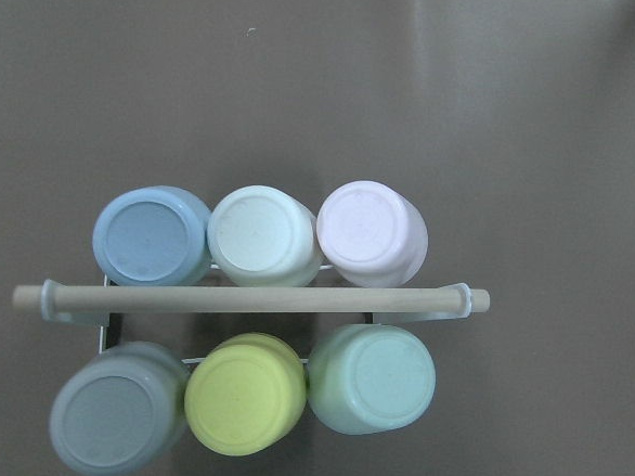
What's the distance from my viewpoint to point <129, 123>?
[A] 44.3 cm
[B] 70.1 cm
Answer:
[A]
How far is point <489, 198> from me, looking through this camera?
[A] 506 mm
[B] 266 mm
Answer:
[A]
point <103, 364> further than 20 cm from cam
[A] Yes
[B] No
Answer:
[A]
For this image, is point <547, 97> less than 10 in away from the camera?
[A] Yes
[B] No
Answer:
[B]
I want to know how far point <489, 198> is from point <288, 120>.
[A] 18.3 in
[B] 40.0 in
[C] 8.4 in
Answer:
[C]
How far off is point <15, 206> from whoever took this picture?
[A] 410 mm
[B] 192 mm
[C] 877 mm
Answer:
[A]
